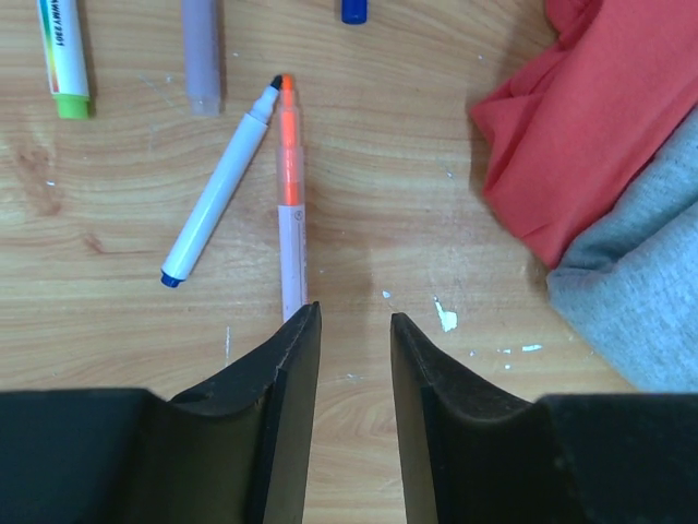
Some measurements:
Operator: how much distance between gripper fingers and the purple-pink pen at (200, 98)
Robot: 0.093 m
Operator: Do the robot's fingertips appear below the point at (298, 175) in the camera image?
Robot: yes
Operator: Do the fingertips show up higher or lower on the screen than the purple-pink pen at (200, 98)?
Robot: lower
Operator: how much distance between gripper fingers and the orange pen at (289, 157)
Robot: 0.064 m
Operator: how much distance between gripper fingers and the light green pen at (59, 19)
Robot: 0.136 m
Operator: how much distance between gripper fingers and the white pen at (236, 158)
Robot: 0.070 m
